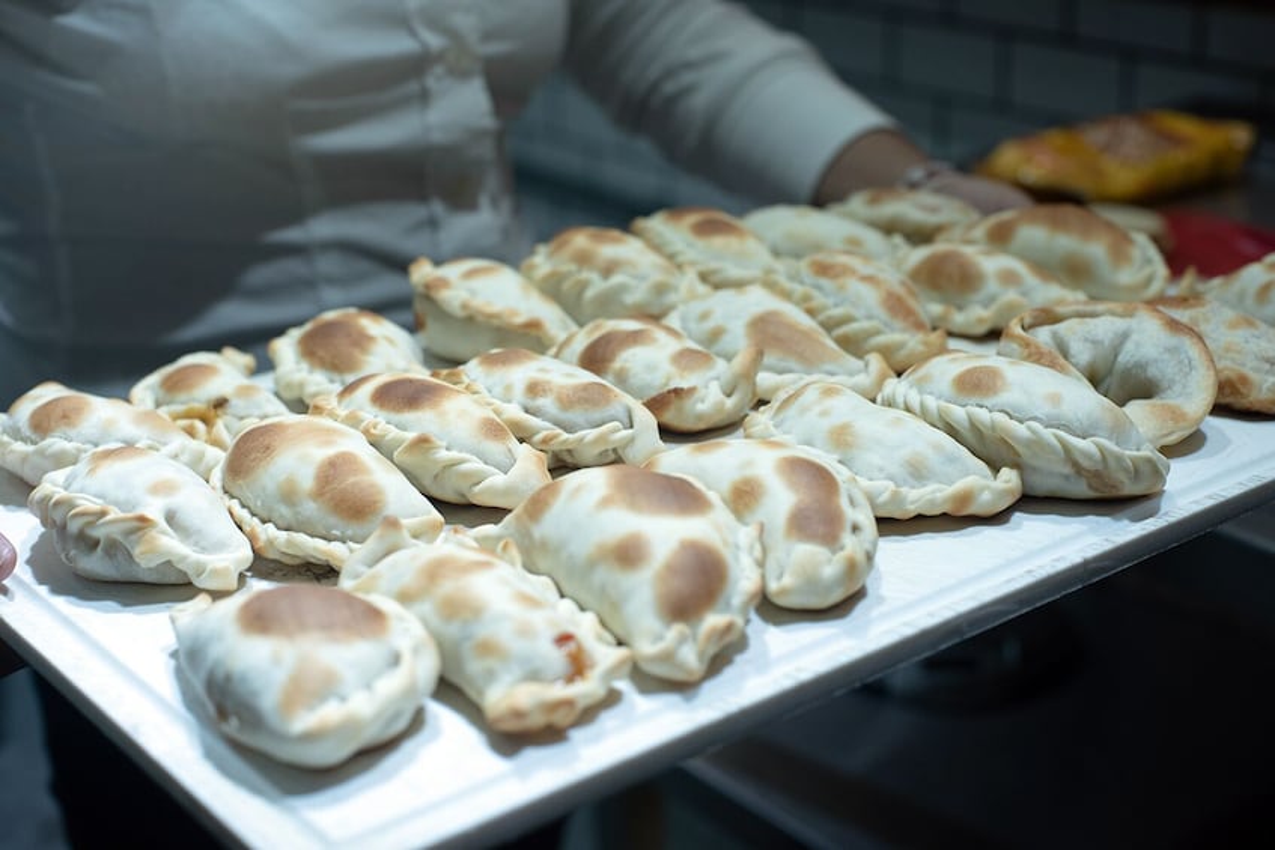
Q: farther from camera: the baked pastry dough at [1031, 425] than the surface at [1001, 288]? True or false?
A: false
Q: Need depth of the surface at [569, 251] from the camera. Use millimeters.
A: 1152
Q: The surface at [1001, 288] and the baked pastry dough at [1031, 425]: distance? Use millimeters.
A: 203
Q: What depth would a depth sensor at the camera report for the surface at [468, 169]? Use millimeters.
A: 1371
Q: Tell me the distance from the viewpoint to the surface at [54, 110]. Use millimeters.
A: 1246
